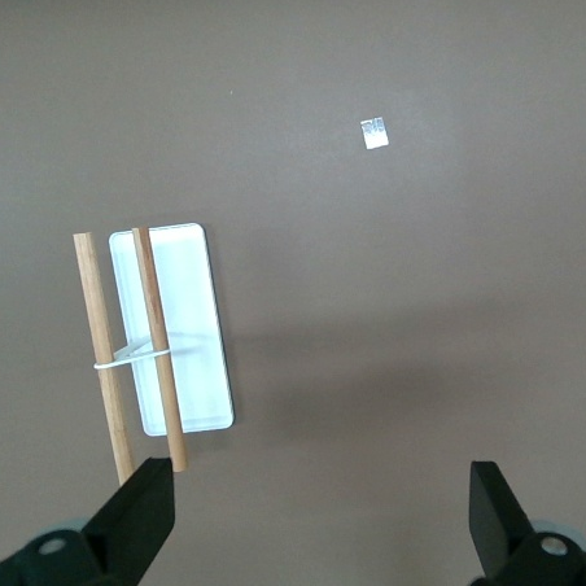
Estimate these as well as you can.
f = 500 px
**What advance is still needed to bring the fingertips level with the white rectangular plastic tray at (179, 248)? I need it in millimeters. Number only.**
401

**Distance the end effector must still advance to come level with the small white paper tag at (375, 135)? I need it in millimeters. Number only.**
399

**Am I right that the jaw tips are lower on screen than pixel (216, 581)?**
no

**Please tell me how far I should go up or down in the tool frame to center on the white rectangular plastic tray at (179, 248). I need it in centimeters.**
up by 6.3

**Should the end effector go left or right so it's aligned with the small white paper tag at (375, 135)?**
right

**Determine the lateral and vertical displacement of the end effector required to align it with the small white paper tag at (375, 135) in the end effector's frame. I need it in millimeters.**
right by 31, up by 185

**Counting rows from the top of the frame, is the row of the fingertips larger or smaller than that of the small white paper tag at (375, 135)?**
larger

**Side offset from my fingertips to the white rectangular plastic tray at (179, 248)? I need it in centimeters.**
left by 18.6

